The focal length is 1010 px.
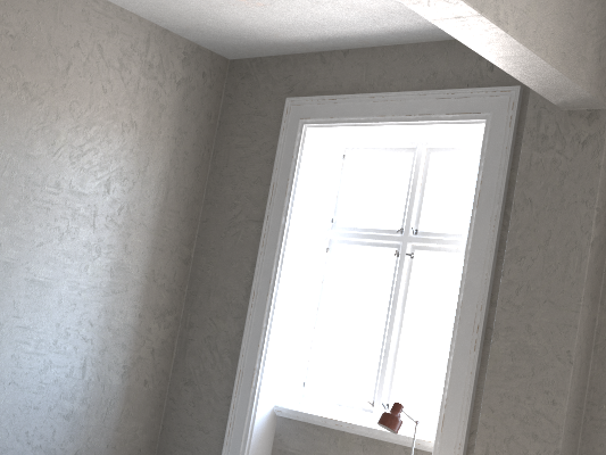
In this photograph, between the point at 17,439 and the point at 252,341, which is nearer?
the point at 17,439

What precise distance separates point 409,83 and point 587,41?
1516 millimetres

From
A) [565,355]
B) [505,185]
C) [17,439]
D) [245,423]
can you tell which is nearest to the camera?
[565,355]

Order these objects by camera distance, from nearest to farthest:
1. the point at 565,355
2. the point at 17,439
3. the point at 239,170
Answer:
the point at 565,355 < the point at 17,439 < the point at 239,170

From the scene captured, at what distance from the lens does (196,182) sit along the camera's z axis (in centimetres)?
724

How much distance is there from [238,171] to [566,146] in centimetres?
255

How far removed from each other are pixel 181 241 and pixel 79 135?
3.81ft

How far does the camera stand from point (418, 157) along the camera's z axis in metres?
6.64

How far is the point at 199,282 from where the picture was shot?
23.5ft

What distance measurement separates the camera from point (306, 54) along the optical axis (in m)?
6.96

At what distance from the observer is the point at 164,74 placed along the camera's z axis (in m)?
6.96

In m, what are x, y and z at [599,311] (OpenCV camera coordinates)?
(1.52, 0.43, 5.28)

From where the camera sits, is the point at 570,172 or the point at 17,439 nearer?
the point at 570,172

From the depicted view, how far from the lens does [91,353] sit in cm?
659

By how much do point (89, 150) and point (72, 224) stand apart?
496mm

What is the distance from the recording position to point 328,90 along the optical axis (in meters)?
6.77

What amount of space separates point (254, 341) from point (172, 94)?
5.97 ft

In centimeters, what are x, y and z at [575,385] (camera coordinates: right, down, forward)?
(136, 79, 513)

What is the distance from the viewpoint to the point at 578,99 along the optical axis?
522 cm

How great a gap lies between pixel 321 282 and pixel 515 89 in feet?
6.39

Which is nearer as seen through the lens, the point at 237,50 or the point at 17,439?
the point at 17,439

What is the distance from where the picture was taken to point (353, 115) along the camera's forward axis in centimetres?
655

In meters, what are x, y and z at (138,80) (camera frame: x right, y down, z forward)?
(-1.12, -1.00, 6.78)
